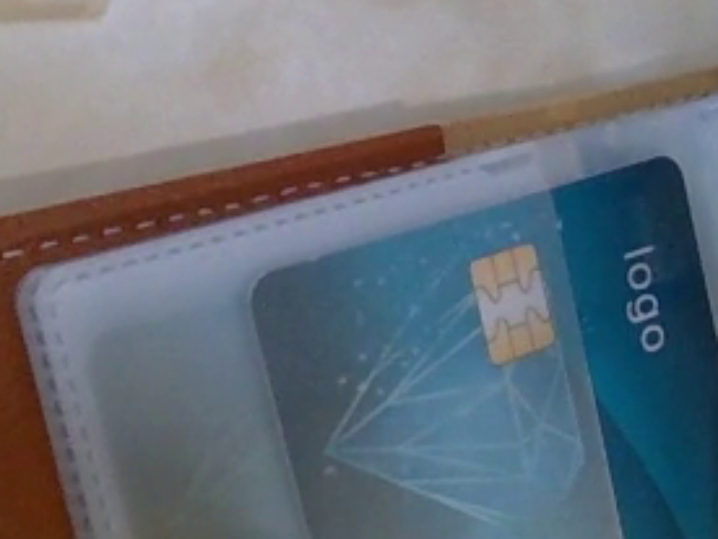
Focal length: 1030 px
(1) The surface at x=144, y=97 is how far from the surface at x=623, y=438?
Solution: 62 millimetres.
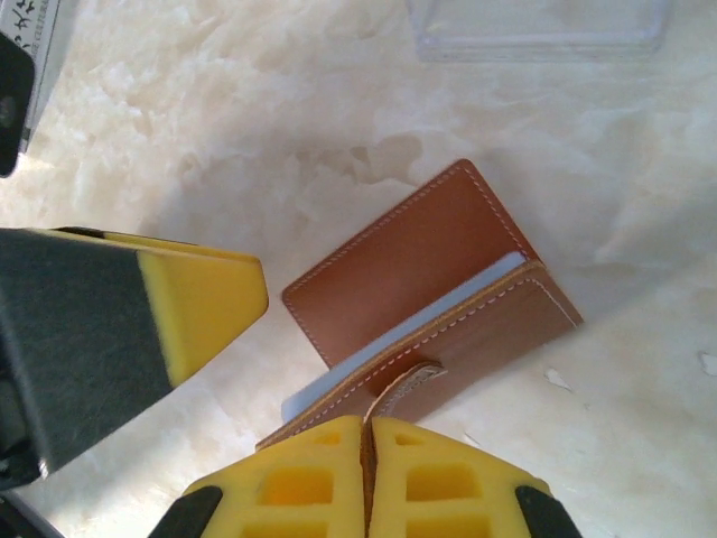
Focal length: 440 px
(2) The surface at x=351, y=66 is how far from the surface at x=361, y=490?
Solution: 233 millimetres.
